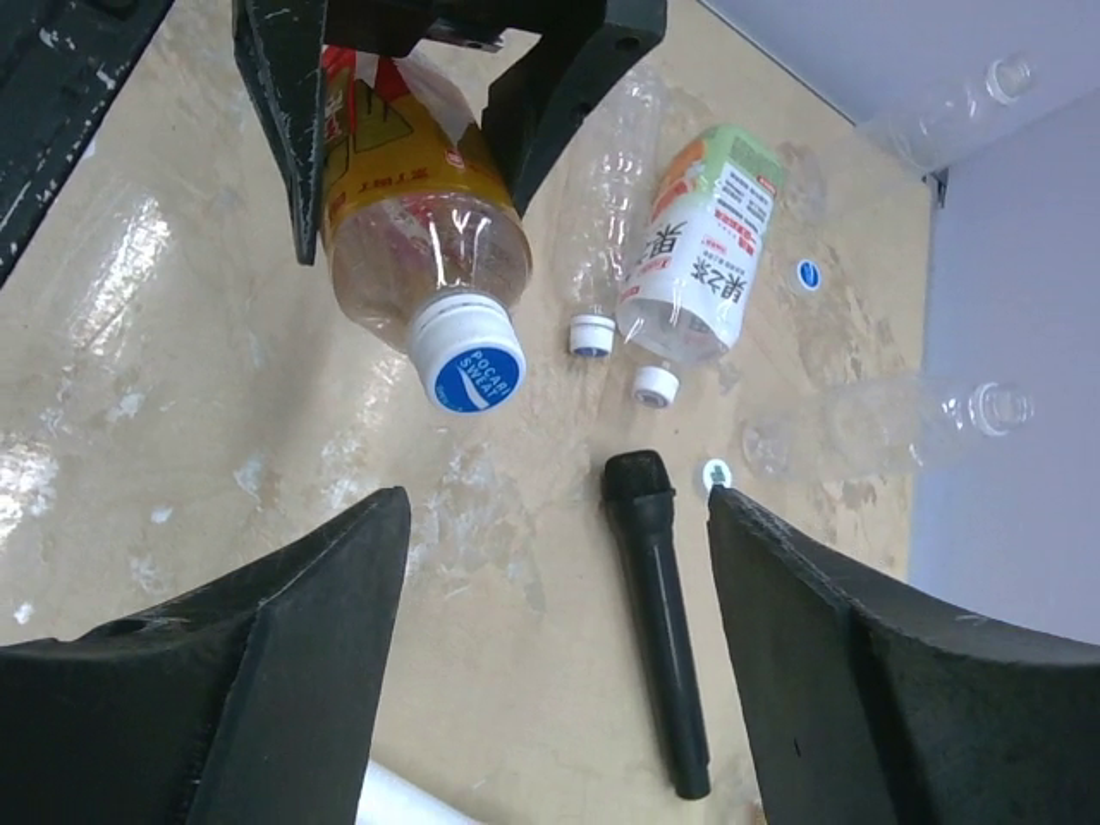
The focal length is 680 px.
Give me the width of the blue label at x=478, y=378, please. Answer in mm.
23 millimetres, roughly.
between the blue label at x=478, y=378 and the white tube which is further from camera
It's the white tube.
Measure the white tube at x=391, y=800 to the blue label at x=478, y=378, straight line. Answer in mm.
Around 268 millimetres.
